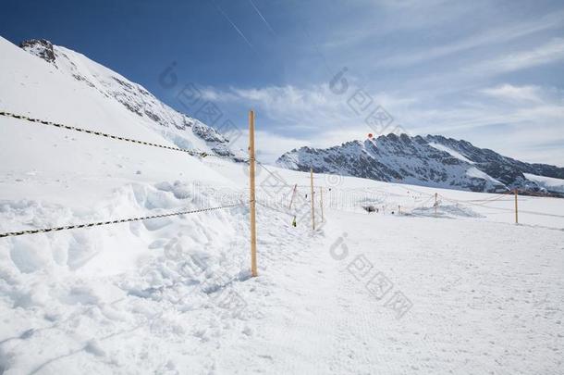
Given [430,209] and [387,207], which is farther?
[387,207]

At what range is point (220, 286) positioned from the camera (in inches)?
209

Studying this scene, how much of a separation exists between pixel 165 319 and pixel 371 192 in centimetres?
4683

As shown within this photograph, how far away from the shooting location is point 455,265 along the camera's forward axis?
7.06 m

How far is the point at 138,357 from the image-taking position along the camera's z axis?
3242mm

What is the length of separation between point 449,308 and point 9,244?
6.40m

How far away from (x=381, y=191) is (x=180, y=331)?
49.8m

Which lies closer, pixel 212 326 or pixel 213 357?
pixel 213 357

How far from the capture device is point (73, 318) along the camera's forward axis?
3600 mm

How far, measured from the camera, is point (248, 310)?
4496 millimetres

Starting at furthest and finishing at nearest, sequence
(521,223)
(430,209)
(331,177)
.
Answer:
(331,177) → (430,209) → (521,223)

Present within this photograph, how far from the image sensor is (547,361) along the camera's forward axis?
3309mm

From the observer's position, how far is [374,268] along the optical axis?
6887mm

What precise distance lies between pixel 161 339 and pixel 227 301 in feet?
4.23

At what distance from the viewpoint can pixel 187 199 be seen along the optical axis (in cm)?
903

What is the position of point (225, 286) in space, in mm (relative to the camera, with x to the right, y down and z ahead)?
(-981, 1707, 5316)

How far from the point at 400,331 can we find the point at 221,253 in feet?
13.5

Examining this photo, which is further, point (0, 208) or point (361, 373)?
point (0, 208)

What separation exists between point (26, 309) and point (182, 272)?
2.34m

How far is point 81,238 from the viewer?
5129mm

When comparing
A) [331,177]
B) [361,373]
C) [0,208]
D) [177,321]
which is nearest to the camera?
[361,373]

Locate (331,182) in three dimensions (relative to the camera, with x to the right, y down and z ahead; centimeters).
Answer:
(960, -90, 5978)

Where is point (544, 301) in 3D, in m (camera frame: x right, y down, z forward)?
(4.11, 1.78, 4.83)
